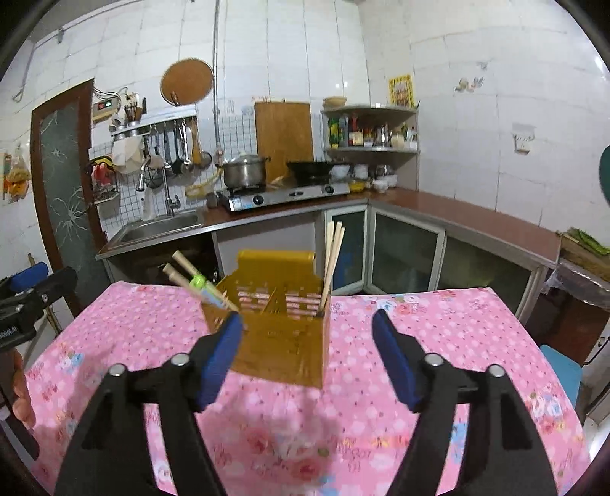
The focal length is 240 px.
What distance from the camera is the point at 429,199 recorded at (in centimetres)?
132.0

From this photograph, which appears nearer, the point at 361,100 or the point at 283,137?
the point at 283,137

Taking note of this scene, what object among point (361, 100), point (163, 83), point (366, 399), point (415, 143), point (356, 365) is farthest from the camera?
point (361, 100)

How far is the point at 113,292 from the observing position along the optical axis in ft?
1.564

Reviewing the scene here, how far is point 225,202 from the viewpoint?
3.939ft

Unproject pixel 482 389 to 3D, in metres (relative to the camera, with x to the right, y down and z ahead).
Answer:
(0.059, 0.046, 0.051)

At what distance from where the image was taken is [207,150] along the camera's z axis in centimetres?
136.2

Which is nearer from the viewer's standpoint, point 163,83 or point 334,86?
point 163,83

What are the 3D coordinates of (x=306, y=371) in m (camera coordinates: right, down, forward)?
(0.001, 0.154, 0.271)

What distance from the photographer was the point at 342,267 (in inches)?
58.37

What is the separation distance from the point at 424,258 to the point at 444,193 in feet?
2.217

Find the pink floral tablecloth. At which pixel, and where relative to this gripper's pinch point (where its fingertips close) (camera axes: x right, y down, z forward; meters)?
(439,324), offset (0.246, 0.101, 0.241)

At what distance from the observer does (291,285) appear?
0.313 m

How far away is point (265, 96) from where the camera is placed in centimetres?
140.5

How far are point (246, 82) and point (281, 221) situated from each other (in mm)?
1067

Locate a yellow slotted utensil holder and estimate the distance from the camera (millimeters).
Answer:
[282, 343], 257 millimeters

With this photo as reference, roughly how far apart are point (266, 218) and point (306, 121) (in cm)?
96.9

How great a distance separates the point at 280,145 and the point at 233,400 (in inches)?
63.93

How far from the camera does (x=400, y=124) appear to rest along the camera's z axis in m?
1.520
